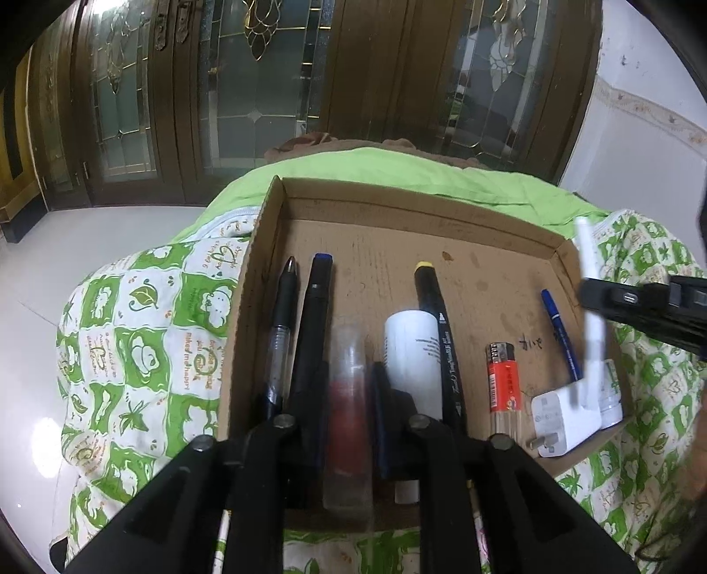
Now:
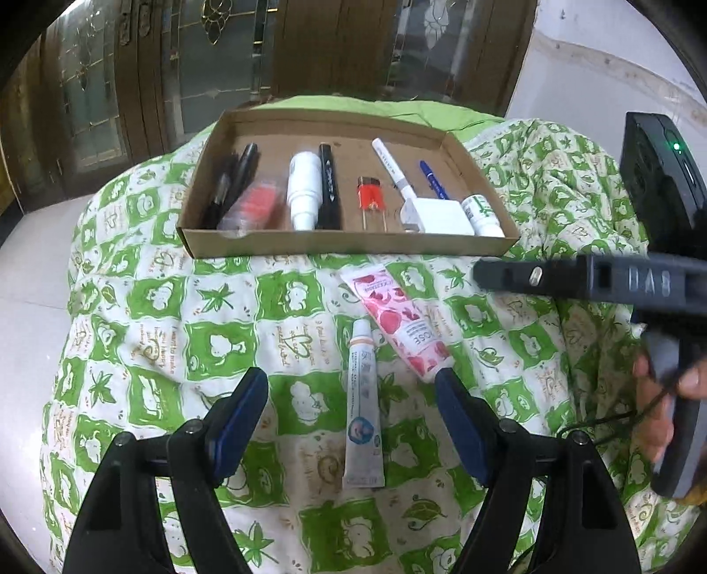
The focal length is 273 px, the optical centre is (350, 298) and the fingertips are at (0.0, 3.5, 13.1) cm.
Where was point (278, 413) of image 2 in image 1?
out of view
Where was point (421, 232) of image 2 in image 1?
[564, 450]
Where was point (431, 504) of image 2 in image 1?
out of view
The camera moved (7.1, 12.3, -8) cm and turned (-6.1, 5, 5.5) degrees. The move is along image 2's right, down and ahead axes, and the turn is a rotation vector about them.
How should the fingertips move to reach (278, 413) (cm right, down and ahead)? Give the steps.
Same point in image 1: out of view, so can't triangulate
Depth ≈ 13.0 cm
Right of the camera ≈ -3.8 cm
Down from the camera ≈ 6.1 cm
From the fingertips = (right, down, depth) - fingertips = (-3.8, 6.1, 13.0) - (0.0, 3.5, 13.1) = (-3.8, 2.6, -0.1) cm
Between the fingers? no
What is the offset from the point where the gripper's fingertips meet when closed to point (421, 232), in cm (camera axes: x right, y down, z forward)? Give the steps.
Same point in image 1: (564, 450)
Lens distortion: too large to triangulate
Depth ≈ 20.1 cm
Right of the camera ≈ 5.5 cm
Down from the camera ≈ -5.0 cm
From the fingertips = (right, down, depth) - fingertips = (5.5, -5.0, 20.1) - (0.0, 3.5, 13.1) = (5.5, -8.5, 7.0) cm
Between the fingers? no
